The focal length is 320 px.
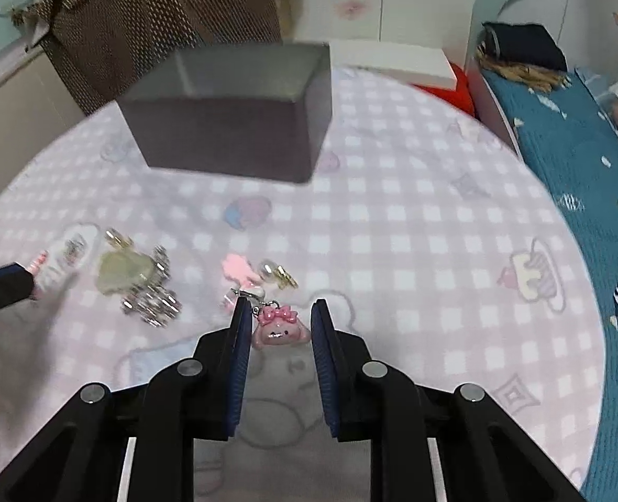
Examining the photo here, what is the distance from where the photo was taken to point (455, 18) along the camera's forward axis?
0.932 m

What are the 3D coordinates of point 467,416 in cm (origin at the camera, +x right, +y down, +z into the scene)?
(3.6, 3.7, 5.9)

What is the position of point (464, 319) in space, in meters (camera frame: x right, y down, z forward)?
(0.085, 0.038, 0.158)

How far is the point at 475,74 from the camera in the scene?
96.7cm

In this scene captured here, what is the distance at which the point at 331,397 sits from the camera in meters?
0.075

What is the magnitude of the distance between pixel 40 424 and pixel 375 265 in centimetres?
22.7

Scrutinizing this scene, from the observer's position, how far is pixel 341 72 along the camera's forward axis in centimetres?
30.9

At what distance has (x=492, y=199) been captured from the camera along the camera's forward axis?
0.666 feet

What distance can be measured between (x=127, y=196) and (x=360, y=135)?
0.193 m

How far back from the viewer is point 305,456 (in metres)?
0.126

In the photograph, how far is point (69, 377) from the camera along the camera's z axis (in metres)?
0.143

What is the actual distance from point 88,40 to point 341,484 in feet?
3.051

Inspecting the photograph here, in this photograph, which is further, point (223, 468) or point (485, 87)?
point (485, 87)

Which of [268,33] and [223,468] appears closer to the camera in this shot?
[223,468]

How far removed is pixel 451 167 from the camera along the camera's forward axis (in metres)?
0.222

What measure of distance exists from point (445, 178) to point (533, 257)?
8.6 centimetres

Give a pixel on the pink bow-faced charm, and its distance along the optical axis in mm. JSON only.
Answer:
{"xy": [277, 331], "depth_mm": 162}

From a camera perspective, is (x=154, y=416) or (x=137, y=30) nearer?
(x=154, y=416)
